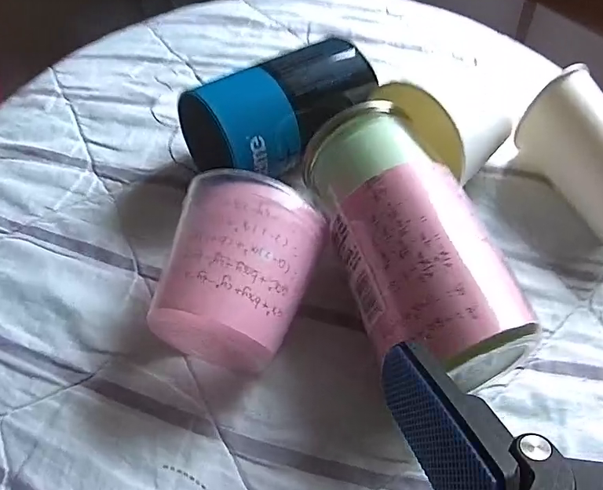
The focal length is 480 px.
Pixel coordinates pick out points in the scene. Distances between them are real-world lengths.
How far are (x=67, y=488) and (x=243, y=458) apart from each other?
3.01 inches

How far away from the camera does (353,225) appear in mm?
207

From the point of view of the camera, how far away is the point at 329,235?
0.726ft

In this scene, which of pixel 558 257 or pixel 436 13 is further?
pixel 436 13

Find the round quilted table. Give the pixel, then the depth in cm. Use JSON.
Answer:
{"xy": [159, 482], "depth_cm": 17.9}

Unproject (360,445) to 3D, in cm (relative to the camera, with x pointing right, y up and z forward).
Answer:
(2.9, -8.5, 19.5)

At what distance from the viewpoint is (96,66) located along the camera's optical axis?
14.10 inches

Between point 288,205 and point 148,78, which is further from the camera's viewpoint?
point 148,78

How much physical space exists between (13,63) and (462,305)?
1372 mm

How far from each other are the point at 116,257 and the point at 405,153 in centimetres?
15.7

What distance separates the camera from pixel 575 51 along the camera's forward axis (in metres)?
0.730

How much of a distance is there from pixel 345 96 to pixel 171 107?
0.428 ft

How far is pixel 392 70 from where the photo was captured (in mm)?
356

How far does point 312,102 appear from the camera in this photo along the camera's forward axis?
0.254 meters

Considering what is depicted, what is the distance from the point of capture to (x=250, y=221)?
7.67 inches

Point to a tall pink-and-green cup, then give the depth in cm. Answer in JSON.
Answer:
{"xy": [414, 243], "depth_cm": 18.6}

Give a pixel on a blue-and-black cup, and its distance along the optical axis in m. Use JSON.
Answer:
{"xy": [273, 117], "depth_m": 0.244}

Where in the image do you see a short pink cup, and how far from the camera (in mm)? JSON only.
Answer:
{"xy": [239, 270], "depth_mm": 185}

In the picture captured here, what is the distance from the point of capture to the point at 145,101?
0.326m

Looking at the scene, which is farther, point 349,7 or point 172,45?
point 349,7

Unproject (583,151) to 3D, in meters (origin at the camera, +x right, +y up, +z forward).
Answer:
(0.168, 0.048, 0.244)

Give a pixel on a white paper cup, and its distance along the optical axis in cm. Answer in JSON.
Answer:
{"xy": [583, 160], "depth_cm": 24.5}
